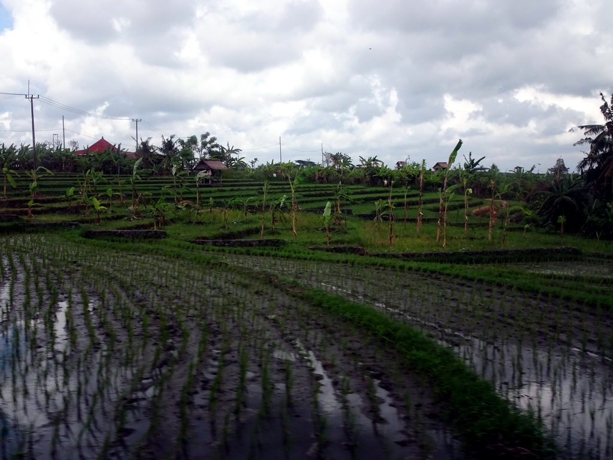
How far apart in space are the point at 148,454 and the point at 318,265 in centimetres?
834

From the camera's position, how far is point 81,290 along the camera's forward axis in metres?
7.73

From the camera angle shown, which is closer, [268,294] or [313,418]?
[313,418]

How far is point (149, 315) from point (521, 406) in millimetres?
4332

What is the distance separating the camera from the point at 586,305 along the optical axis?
803 cm

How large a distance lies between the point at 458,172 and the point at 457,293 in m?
25.5

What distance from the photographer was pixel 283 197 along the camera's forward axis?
668 inches

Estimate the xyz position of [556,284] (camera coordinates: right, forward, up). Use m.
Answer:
(4.85, 10.02, -1.05)

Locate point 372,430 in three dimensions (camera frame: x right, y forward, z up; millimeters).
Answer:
(479, 3738, -1455)

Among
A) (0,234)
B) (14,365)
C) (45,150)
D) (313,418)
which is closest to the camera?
(313,418)

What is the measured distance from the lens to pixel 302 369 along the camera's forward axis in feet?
15.9

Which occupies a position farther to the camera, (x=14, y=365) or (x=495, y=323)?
(x=495, y=323)

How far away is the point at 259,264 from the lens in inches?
439

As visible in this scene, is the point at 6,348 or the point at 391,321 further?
the point at 391,321

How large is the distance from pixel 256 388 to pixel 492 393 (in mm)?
1917

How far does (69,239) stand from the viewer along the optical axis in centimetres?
1391

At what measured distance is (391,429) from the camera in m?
3.76

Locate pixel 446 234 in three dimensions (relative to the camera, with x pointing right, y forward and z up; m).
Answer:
(4.91, 18.12, -0.16)

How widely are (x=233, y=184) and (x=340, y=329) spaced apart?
27.6 metres

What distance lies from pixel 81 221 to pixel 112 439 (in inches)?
614

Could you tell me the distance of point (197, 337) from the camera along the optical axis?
566cm

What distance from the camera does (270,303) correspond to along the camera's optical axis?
24.0 ft

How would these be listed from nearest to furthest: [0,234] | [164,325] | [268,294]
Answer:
[164,325], [268,294], [0,234]
